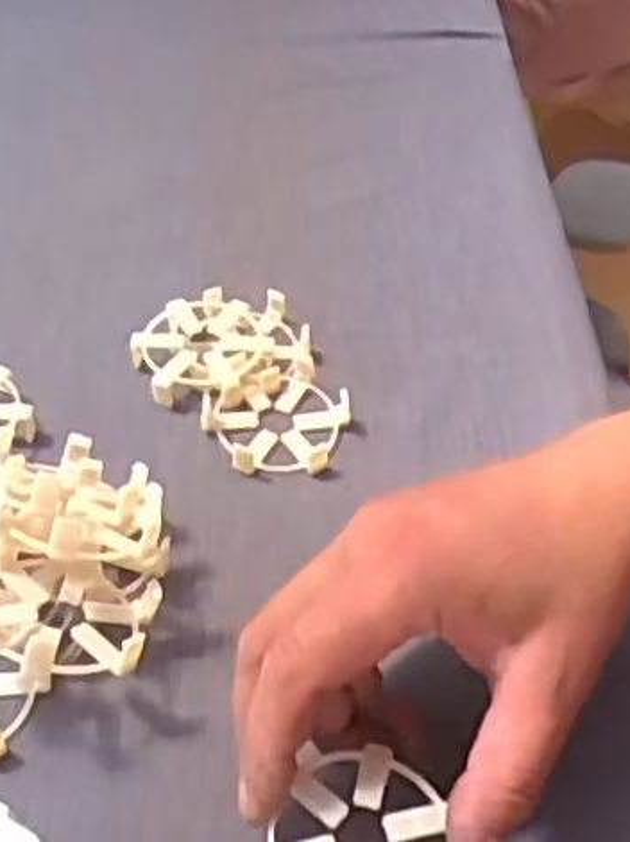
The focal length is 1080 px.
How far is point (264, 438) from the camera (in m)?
0.464
